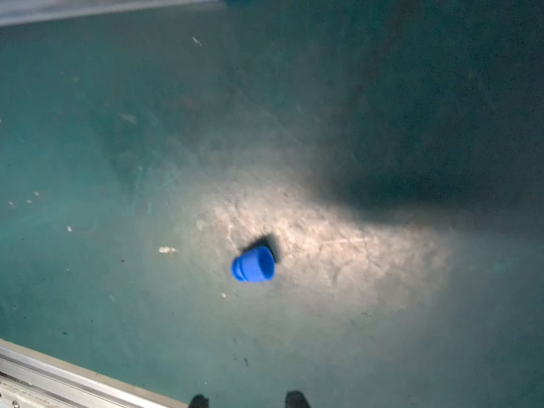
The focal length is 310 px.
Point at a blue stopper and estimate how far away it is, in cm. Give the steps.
Location: (254, 265)
Edge pixels: (232, 264), (274, 264)
Apparent span = 274 − 232 = 42 px
True span ≈ 2.2 cm
Distance = focal length × true span ÷ apparent span = 310 × 2.2 ÷ 42 = 16.2 cm
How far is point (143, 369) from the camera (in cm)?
23.6
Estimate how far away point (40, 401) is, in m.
0.329
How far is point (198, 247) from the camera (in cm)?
17.2
